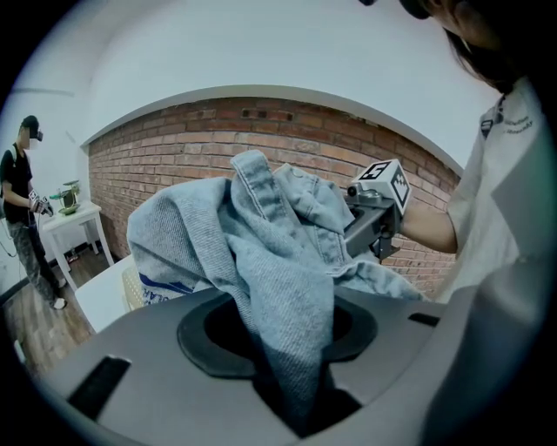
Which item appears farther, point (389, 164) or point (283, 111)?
point (283, 111)

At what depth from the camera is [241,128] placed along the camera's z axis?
19.74 inches

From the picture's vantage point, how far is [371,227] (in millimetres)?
146

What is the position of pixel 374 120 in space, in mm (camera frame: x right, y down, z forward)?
(389, -398, 377)

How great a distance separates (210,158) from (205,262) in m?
0.65

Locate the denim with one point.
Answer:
(278, 287)

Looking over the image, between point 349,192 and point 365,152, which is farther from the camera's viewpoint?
point 365,152

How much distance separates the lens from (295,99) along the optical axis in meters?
0.40

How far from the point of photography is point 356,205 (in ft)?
0.66

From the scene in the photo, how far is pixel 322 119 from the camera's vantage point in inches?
18.02

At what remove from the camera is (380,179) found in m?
0.16

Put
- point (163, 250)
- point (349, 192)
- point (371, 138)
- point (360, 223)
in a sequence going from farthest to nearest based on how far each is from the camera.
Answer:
point (371, 138)
point (349, 192)
point (360, 223)
point (163, 250)

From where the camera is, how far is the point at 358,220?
0.16 meters

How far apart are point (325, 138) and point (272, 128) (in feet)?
0.75

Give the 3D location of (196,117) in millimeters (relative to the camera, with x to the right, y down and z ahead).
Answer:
(-406, -516, 494)

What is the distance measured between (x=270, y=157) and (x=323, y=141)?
23.5 centimetres

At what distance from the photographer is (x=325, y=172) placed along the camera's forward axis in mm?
524

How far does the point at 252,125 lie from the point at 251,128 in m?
0.01
